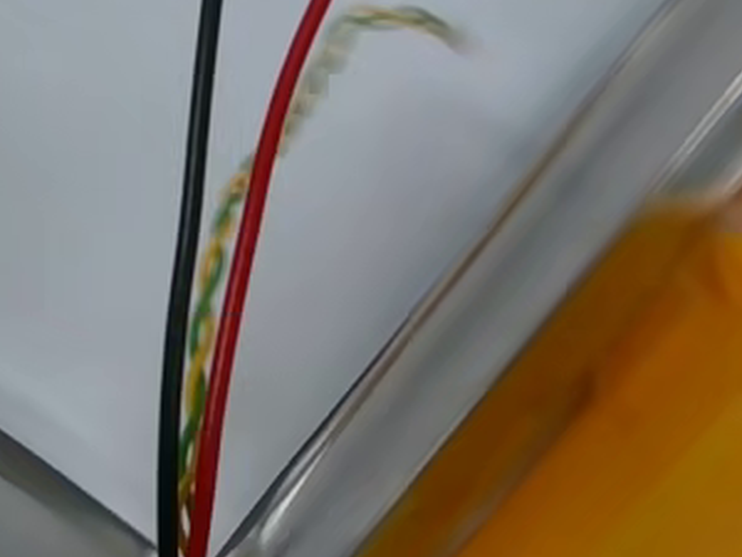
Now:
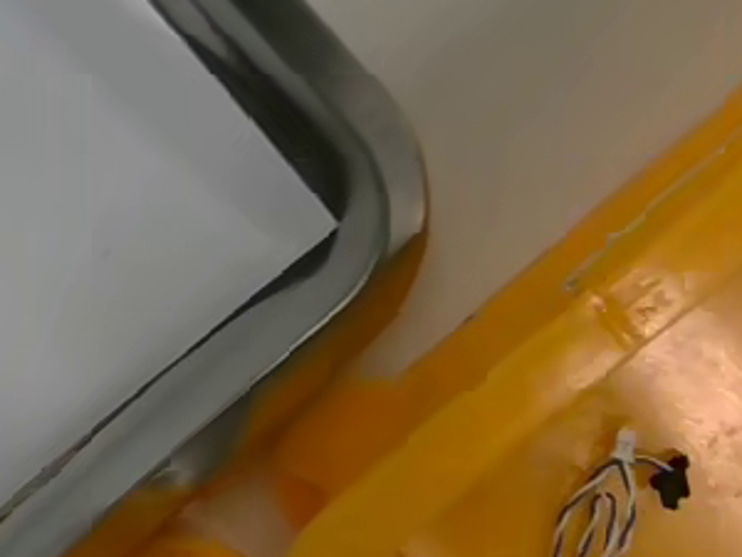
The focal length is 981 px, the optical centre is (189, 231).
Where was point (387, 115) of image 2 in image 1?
out of view
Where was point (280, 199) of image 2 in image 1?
out of view
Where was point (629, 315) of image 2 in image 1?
out of view
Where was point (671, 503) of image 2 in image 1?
out of view
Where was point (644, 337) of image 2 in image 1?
out of view
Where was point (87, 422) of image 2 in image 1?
[567, 124]
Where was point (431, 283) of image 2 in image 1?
out of view
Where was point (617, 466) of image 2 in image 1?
out of view
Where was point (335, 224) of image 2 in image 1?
out of view
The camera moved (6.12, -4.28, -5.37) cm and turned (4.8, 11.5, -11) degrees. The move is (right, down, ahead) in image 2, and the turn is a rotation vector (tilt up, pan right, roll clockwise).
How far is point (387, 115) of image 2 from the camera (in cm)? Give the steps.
Match in image 1: out of view, so can't triangulate
Estimated depth ≈ 23.2 cm
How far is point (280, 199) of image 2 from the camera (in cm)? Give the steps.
Match in image 1: out of view, so can't triangulate
Estimated depth ≈ 24.0 cm
